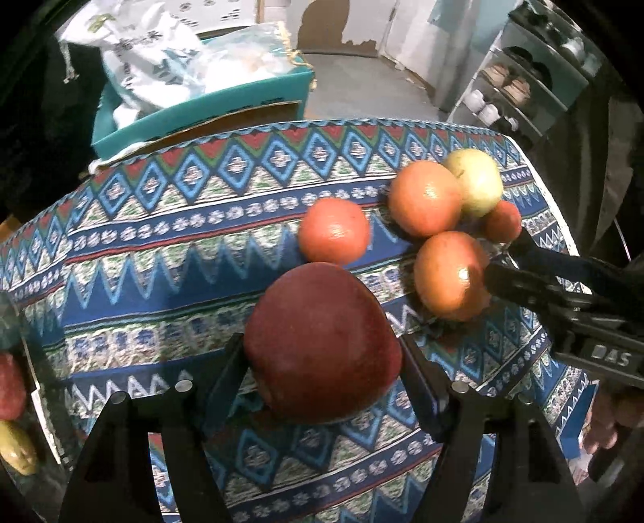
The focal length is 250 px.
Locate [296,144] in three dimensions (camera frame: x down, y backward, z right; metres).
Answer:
(-0.109, -0.193, -0.020)

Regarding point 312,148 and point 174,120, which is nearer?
point 312,148

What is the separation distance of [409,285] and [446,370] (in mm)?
77

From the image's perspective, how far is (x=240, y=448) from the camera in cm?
11.6

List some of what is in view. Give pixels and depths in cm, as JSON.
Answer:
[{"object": "teal box", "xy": [201, 109], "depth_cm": 25.8}, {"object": "big red apple", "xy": [320, 342], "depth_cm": 8.0}]

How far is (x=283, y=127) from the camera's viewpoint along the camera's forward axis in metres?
0.192

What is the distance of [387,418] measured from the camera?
0.146 meters

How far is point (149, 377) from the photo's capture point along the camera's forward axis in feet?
0.370

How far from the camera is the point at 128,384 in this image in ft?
0.343

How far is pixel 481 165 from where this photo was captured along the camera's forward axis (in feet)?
0.573

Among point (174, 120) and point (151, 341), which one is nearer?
point (151, 341)

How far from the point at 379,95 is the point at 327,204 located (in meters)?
1.171

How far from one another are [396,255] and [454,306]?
0.067 m

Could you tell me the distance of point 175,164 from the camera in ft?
0.536

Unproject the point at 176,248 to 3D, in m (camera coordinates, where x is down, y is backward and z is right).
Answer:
(-0.016, -0.151, -0.100)

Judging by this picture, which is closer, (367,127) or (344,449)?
(344,449)

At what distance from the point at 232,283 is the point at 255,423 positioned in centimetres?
9.3

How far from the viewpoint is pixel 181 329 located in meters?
0.134
